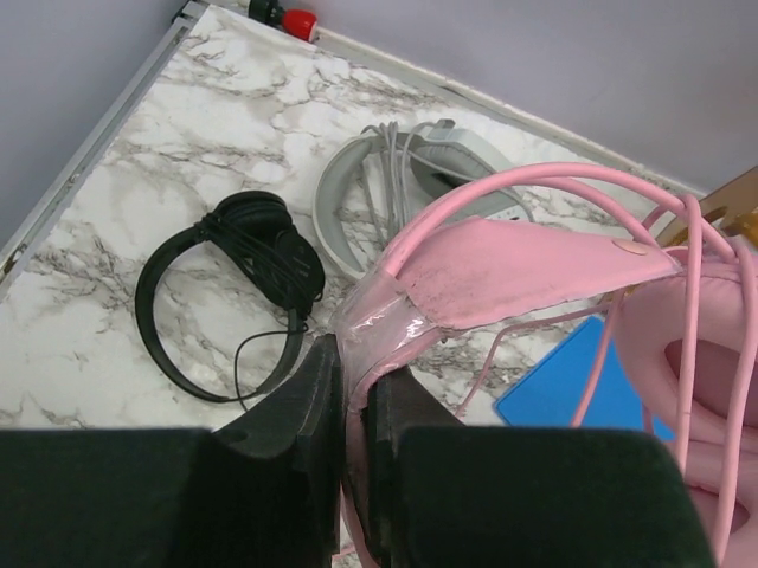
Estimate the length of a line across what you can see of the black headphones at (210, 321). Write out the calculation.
Real span: about 16.8 cm
Edges: (155, 361), (312, 248)
Span in the image = sqrt((312 - 155)^2 + (361 - 248)^2) = 193 px
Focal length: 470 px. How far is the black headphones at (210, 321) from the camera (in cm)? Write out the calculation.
Depth = focal length * real span / span in the image = 470 * 16.8 / 193 = 40.9 cm
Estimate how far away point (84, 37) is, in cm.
45.6
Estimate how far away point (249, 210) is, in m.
0.401
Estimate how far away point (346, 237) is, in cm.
45.9
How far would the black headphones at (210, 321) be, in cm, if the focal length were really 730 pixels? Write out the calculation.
Depth = focal length * real span / span in the image = 730 * 16.8 / 193 = 63.5 cm
